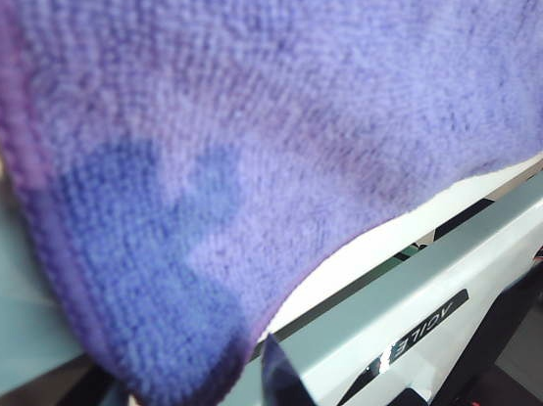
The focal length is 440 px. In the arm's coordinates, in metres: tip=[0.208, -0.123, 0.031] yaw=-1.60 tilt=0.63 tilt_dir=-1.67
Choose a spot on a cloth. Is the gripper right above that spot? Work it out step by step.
Cloth: pixel (215, 108)
Where the gripper would land: (194, 350)
Gap right in the picture: about 0.010 m
Gap up in the picture: about 0.051 m
Picture right, in the arm's axes = (cos(yaw), sin(yaw)) = (cos(-1.60), sin(-1.60)) = (-0.029, -1.000)
Picture up, in the arm's axes = (-sin(yaw), cos(yaw)) = (1.000, -0.029)
Move = gap right * picture right + gap up * picture up = 0.010 * (-0.029, -1.000) + 0.051 * (1.000, -0.029) = (0.051, -0.011) m
New position = tip + move = (0.208, -0.123) + (0.051, -0.011) = (0.259, -0.134) m
Distance to move = sqrt(0.051^2 + (-0.011)^2) = 0.052 m
Lined up (within 0.02 m)? 0.052 >= 0.02, so no
